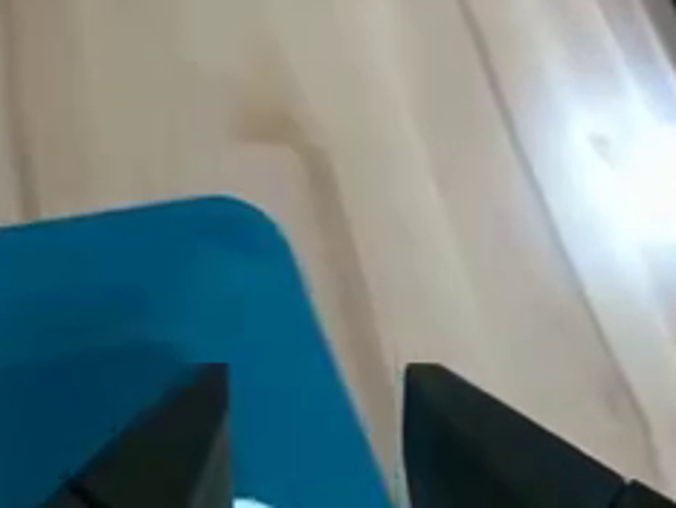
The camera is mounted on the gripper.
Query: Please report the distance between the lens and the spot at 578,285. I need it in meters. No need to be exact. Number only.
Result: 0.39
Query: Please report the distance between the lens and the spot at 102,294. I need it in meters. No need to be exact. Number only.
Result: 0.28
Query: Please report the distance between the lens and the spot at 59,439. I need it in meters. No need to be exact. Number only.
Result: 0.28
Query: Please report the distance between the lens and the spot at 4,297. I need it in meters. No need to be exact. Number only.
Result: 0.26
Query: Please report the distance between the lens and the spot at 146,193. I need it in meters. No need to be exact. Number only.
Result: 0.33
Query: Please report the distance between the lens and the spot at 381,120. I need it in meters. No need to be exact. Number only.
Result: 0.40
